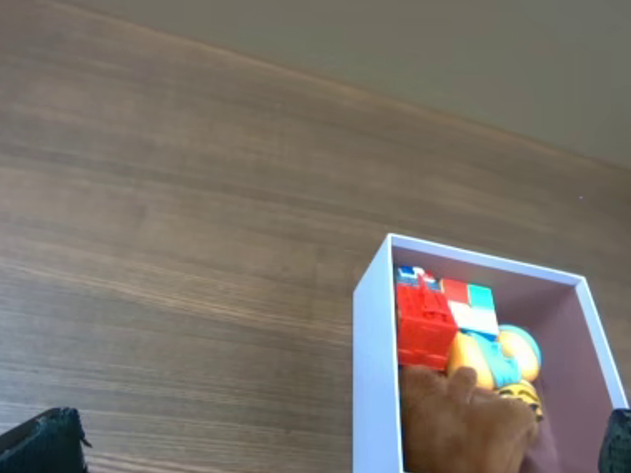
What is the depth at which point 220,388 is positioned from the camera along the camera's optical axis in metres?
0.41

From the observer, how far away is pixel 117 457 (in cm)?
36.5

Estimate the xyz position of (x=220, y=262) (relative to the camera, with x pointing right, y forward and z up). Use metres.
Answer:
(-0.083, 0.484, -0.023)

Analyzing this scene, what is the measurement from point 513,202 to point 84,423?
1.694ft

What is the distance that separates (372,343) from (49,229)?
11.14 inches

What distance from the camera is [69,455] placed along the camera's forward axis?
0.306ft

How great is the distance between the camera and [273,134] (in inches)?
23.98

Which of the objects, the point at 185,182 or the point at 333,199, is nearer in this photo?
the point at 185,182

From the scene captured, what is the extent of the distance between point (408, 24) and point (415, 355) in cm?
41.9

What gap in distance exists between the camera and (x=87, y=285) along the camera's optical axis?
0.44 metres

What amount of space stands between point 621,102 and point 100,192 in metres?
0.65

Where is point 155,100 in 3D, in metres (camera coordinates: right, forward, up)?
(-0.170, 0.591, 0.145)

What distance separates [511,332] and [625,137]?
441 millimetres

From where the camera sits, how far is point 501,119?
731 millimetres

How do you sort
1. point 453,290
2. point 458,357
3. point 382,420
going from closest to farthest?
point 382,420, point 458,357, point 453,290

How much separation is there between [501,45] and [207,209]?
1.348 feet

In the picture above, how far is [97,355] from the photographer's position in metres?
0.40

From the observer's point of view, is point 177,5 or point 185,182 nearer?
point 185,182

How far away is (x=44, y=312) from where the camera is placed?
0.41 metres

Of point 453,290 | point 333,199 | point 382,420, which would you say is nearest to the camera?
point 382,420

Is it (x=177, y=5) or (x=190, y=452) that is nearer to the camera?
(x=190, y=452)

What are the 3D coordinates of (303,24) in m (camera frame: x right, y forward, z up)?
(-0.013, 0.654, 0.255)

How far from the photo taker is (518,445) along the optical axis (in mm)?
357
